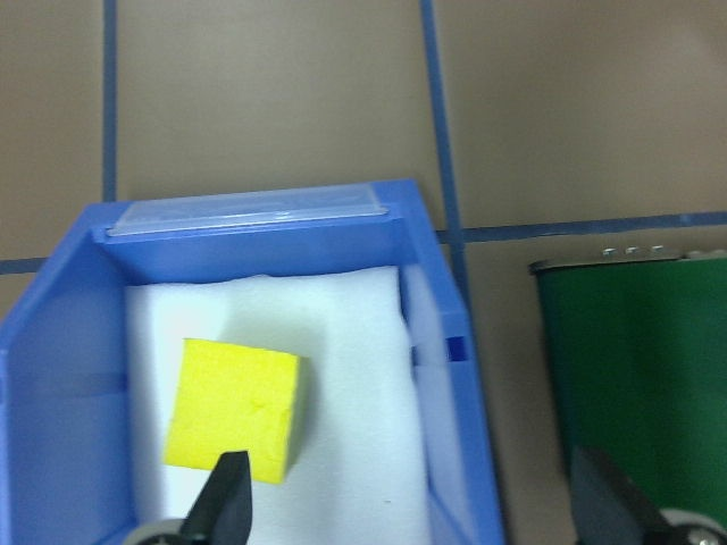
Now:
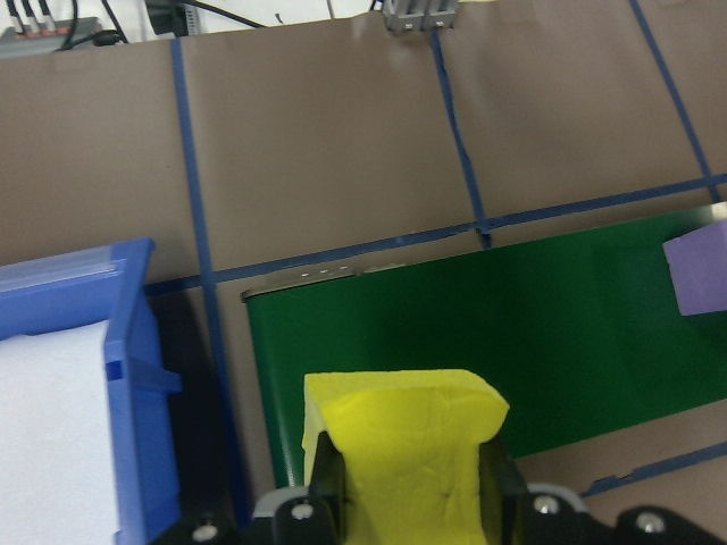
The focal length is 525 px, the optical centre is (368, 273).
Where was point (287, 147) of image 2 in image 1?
[555, 88]
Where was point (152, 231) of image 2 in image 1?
[392, 172]
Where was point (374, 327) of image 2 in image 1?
[698, 327]
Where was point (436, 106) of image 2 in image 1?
out of view
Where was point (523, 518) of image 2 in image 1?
on the gripper
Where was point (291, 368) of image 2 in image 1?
[592, 364]
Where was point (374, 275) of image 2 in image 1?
[701, 260]
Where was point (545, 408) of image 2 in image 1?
out of view
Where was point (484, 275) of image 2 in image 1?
out of view
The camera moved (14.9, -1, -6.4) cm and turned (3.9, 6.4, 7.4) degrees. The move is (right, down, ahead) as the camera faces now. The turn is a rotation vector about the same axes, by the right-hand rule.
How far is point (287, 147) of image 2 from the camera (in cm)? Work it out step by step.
Match in image 1: (555, 88)
Lens distortion: small
Corrected for the turn = (555, 88) rotated by (-3.9, -6.4, -7.4) degrees = (466, 115)
Disparity in x = 466 - 287 = 179 px
Pixels from centre = 466 - 368 = 98 px
Depth = (focal length * move right - pixels from centre * move ahead) / disparity = (525 * 14.9 - 98 * (-6.4)) / 179 = (7822.5 - (-627.2)) / 179 = 8449.7 / 179 = 47.2 cm
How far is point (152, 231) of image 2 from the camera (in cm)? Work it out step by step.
Match in image 1: (392, 172)
Lens distortion: small
Corrected for the turn = (392, 172) rotated by (-3.9, -6.4, -7.4) degrees = (323, 210)
Disparity in x = 323 - 152 = 171 px
Pixels from centre = 323 - 368 = -45 px
Depth = (focal length * move right - pixels from centre * move ahead) / disparity = (525 * 14.9 - (-45) * (-6.4)) / 171 = (7822.5 - 288) / 171 = 7534.5 / 171 = 44.1 cm
